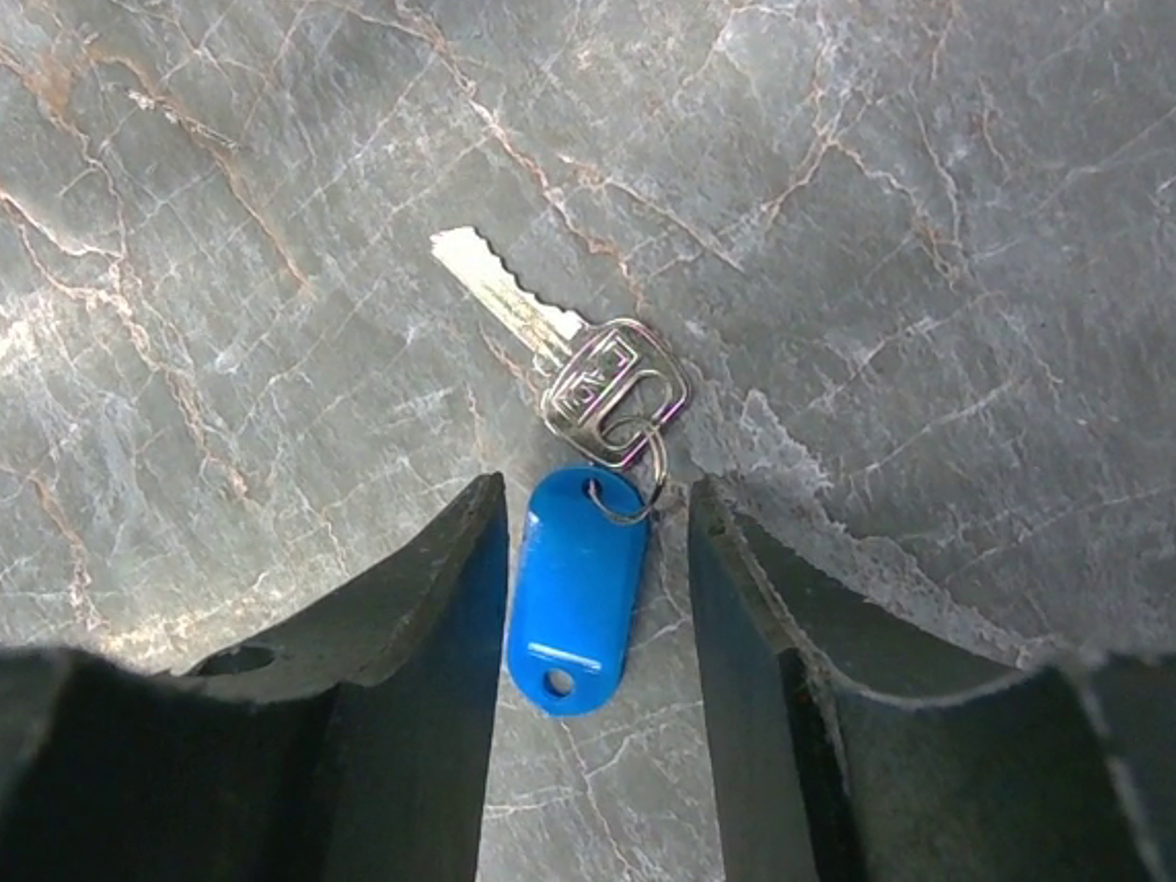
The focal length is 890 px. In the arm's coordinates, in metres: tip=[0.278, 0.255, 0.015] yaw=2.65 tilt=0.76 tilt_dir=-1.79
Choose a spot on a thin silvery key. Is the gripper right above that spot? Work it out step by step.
Thin silvery key: at (601, 356)
Spot straight below the gripper: (606, 482)
Offset right in the picture ≈ -0.002 m
Offset up in the picture ≈ 0.022 m
Picture right, in the arm's axes = (cos(yaw), sin(yaw)) = (cos(2.65), sin(2.65)) = (-0.882, 0.472)
Picture up, in the arm's axes = (-sin(yaw), cos(yaw)) = (-0.472, -0.882)
Move = offset right * picture right + offset up * picture up = -0.002 * (-0.882, 0.472) + 0.022 * (-0.472, -0.882) = (-0.009, -0.020) m
Goal = tip + move = (0.278, 0.255) + (-0.009, -0.020) = (0.269, 0.235) m
Distance to move = sqrt((-0.009)^2 + (-0.020)^2) = 0.022 m
Lined up (within 0.02 m)? 0.022 >= 0.02, so no
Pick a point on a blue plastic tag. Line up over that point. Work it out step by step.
Blue plastic tag: at (582, 554)
Spot straight below the gripper: (606, 482)
Offset right in the picture ≈ -0.004 m
Offset up in the picture ≈ -0.012 m
Picture right, in the arm's axes = (cos(yaw), sin(yaw)) = (cos(2.65), sin(2.65)) = (-0.882, 0.472)
Picture up, in the arm's axes = (-sin(yaw), cos(yaw)) = (-0.472, -0.882)
Move = offset right * picture right + offset up * picture up = -0.004 * (-0.882, 0.472) + (-0.012) * (-0.472, -0.882) = (0.009, 0.009) m
Goal = tip + move = (0.278, 0.255) + (0.009, 0.009) = (0.287, 0.264) m
Distance to move = sqrt(0.009^2 + 0.009^2) = 0.013 m
Lined up before moving (within 0.02 m)? 0.013 < 0.02, so yes
